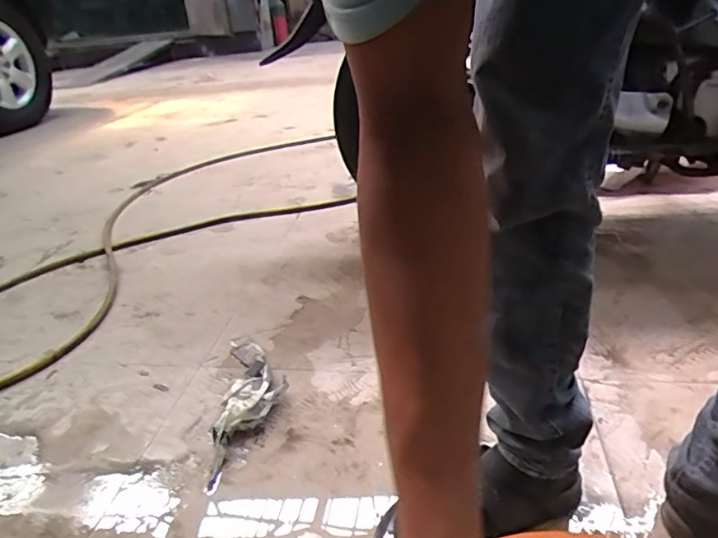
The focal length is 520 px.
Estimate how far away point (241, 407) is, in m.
0.769
